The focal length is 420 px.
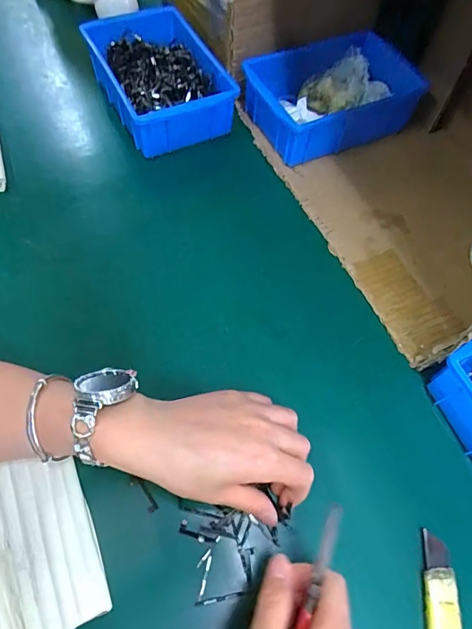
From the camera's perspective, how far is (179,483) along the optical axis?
286 mm

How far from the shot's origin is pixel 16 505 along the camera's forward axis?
324 mm

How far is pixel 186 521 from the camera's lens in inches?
13.19

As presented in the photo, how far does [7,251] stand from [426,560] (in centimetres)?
48.5

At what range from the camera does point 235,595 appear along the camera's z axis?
31.6cm

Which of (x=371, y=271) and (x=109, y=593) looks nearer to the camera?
(x=109, y=593)

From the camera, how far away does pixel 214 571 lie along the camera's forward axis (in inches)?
12.68

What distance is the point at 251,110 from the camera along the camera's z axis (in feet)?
1.786

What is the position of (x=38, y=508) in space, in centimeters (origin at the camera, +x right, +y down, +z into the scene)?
(-15.2, 14.9, 32.5)

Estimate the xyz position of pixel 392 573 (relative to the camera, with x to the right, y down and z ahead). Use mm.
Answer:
(122, 202, 330)

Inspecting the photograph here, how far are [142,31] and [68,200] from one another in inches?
10.40

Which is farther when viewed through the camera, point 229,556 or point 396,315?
point 396,315

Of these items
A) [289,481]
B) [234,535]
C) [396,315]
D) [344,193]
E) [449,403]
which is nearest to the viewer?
[289,481]

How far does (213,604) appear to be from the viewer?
31.3 cm

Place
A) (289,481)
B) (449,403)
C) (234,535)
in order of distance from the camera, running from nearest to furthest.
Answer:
(289,481) < (234,535) < (449,403)

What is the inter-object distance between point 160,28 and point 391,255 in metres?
0.431

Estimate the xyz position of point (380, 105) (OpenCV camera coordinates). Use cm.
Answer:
(17.1, -24.7, 50.2)

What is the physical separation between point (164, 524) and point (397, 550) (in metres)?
0.187

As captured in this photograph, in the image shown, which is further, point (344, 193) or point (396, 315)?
point (344, 193)

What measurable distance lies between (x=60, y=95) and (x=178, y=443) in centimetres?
52.8

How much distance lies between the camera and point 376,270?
1.499 ft

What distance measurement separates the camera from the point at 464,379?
1.152 feet

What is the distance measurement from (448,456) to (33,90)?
656mm
